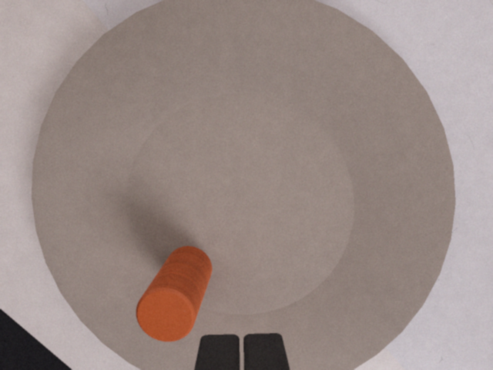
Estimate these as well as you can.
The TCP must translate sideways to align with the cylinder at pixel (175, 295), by 3.0 centimetres left.
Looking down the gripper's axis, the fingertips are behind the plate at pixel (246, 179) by 12.6 centimetres.
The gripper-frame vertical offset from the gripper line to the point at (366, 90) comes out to 4.4 centimetres up.
